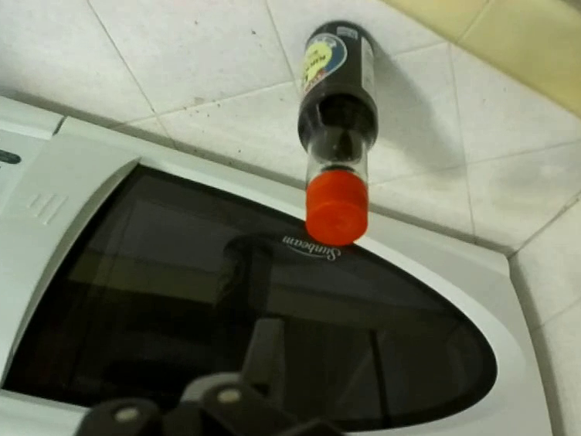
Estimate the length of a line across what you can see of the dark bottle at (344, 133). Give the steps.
True size ≈ 4.4 cm
Endpoints: (298, 133), (376, 133)
Size in pixels = 376 - 298 = 78 px
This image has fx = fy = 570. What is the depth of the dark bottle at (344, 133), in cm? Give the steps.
Depth = focal length * true size / size in pixels = 570 * 4.4 / 78 = 32.2 cm
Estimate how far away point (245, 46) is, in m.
0.387
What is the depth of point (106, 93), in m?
0.418
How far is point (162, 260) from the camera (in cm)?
38.0
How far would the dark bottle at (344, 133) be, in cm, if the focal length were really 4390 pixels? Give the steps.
Depth = focal length * true size / size in pixels = 4390 * 4.4 / 78 = 247.6 cm
